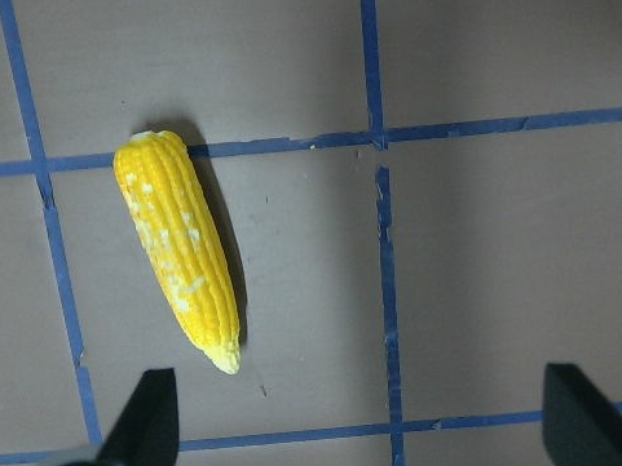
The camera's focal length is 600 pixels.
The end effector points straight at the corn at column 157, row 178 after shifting 10.2 cm left and 2.9 cm up.
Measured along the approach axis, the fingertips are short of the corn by 19.6 cm.
